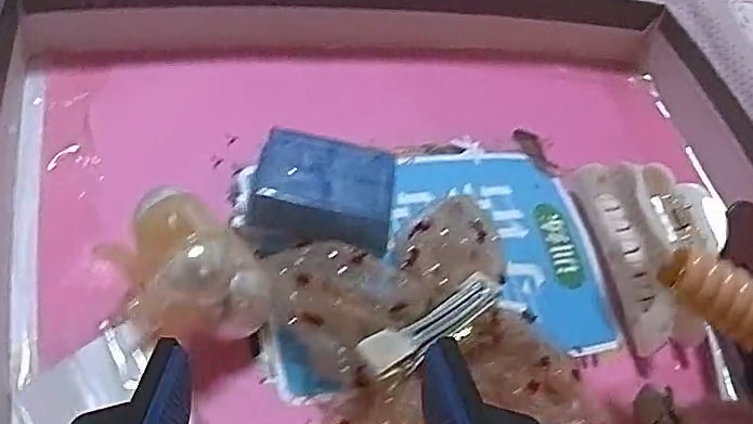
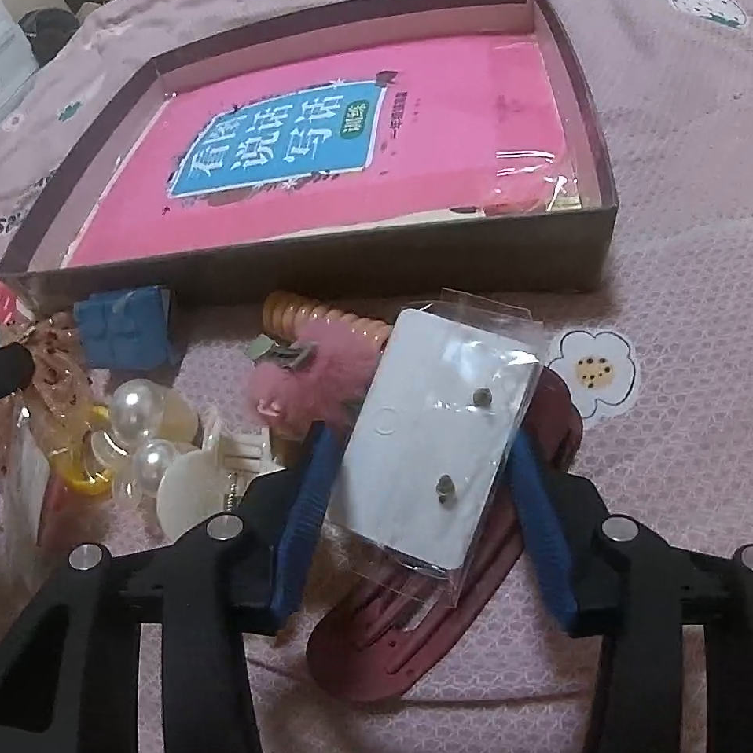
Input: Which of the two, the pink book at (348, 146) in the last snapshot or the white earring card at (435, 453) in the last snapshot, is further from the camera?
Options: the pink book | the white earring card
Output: the pink book
